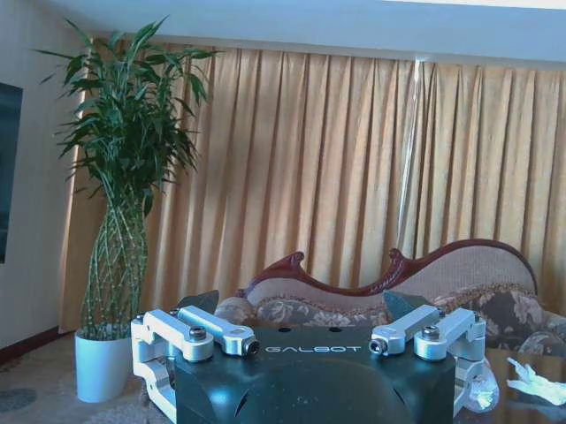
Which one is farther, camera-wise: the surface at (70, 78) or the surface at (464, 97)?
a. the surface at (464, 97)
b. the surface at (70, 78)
a. the surface at (464, 97)

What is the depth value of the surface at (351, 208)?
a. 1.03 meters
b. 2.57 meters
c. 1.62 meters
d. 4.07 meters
b. 2.57 meters

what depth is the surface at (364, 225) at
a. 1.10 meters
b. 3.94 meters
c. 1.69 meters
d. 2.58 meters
d. 2.58 meters

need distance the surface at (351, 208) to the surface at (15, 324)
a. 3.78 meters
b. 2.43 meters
b. 2.43 meters

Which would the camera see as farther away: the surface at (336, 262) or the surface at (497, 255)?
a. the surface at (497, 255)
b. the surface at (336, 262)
b. the surface at (336, 262)

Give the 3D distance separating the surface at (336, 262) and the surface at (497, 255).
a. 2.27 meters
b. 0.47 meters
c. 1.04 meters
c. 1.04 meters

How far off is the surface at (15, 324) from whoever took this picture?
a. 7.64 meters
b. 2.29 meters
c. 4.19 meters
b. 2.29 meters

